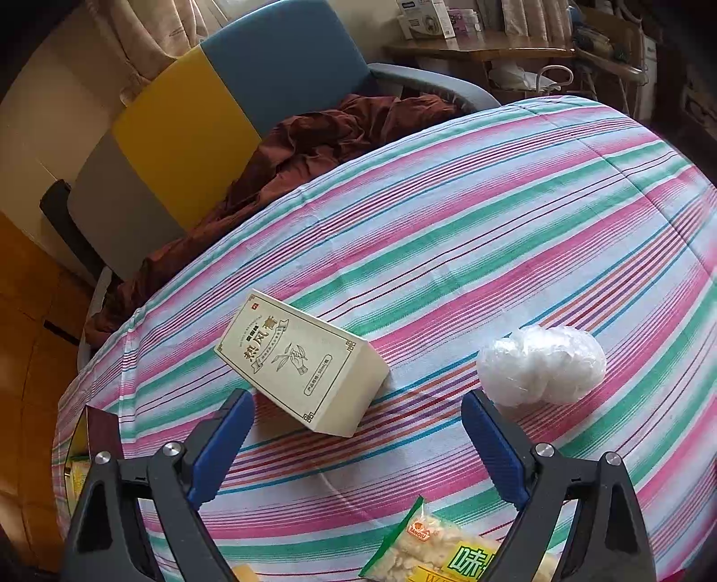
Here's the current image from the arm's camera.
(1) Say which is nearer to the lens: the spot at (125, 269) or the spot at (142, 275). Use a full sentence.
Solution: Comparing the spot at (125, 269) with the spot at (142, 275), the nearer to the camera is the spot at (142, 275).
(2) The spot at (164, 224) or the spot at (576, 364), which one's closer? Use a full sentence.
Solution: Measured from the camera, the closer of the spot at (576, 364) and the spot at (164, 224) is the spot at (576, 364).
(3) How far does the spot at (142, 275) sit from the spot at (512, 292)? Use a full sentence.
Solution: The spot at (512, 292) and the spot at (142, 275) are 48.6 centimeters apart.
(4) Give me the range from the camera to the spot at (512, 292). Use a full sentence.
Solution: Along the camera's viewing axis, the spot at (512, 292) is 16.2 centimeters out.
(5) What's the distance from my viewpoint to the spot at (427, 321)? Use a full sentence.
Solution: The spot at (427, 321) has a depth from the camera of 17.6 centimeters.
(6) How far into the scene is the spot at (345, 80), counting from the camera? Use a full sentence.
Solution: In this image, the depth of the spot at (345, 80) is roughly 56.2 centimeters.
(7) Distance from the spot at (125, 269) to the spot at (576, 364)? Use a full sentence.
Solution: The straight-line distance between the spot at (576, 364) and the spot at (125, 269) is 118.1 centimeters.
